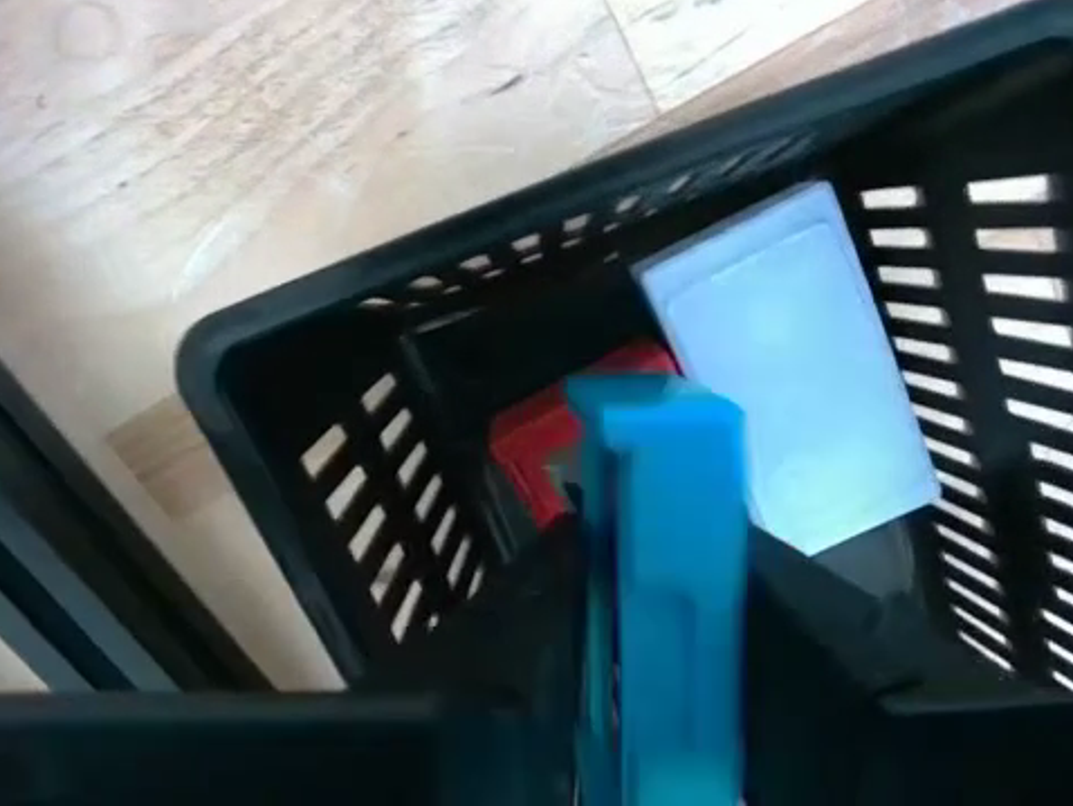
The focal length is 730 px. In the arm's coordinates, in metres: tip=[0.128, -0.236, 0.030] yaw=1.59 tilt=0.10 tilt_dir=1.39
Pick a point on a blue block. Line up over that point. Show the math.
Blue block: at (658, 481)
Spot straight below the gripper: (640, 535)
Offset right in the picture ≈ -0.003 m
Offset up in the picture ≈ 0.022 m
Picture right, in the arm's axes = (cos(yaw), sin(yaw)) = (cos(1.59), sin(1.59)) = (-0.019, 1.000)
Picture up, in the arm's axes = (-sin(yaw), cos(yaw)) = (-1.000, -0.019)
Move = offset right * picture right + offset up * picture up = -0.003 * (-0.019, 1.000) + 0.022 * (-1.000, -0.019) = (-0.022, -0.003) m
New position = tip + move = (0.128, -0.236) + (-0.022, -0.003) = (0.106, -0.239) m
Distance to move = sqrt((-0.022)^2 + (-0.003)^2) = 0.022 m
Already lined up (within 0.02 m)? 0.022 >= 0.02, so no
